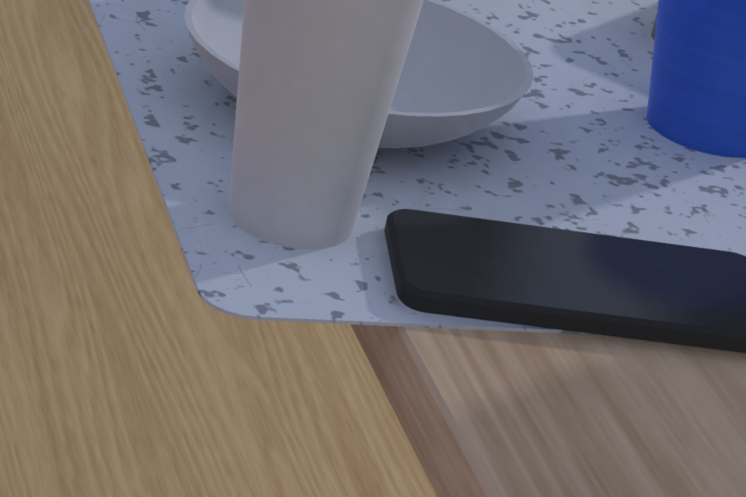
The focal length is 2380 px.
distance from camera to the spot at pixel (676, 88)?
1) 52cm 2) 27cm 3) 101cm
3)

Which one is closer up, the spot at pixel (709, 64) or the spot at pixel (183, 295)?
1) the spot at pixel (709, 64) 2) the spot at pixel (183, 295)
1)

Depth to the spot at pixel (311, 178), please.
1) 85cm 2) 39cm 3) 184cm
1)

